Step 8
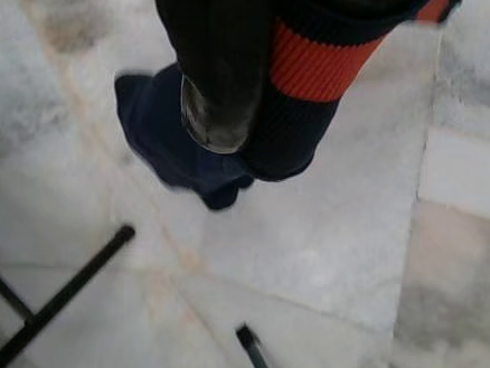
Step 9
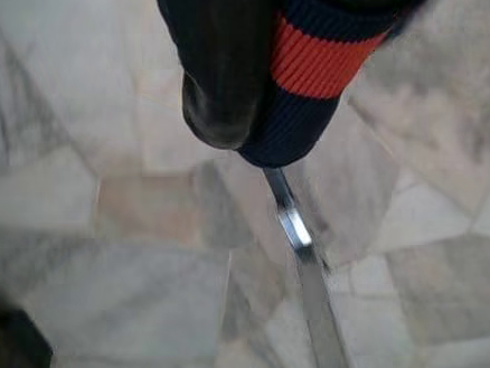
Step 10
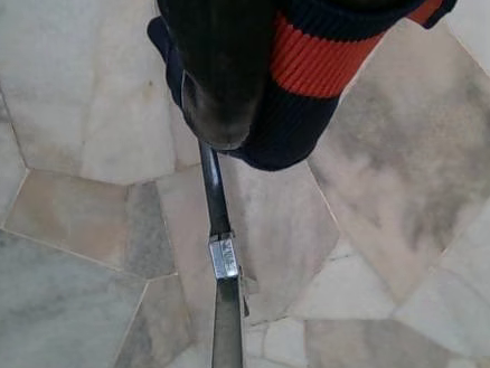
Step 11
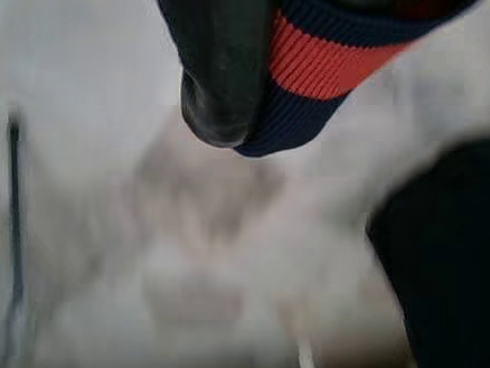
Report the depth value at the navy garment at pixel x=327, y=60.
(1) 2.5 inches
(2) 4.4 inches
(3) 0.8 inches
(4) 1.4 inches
(1)
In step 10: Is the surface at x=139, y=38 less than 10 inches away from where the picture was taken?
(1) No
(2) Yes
(1)
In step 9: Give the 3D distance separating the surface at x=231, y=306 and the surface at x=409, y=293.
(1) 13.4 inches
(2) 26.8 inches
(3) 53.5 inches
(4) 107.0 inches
(1)
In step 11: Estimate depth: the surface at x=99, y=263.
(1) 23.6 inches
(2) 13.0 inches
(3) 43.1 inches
(3)
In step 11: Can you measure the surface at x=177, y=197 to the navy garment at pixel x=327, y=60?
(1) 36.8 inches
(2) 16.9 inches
(1)
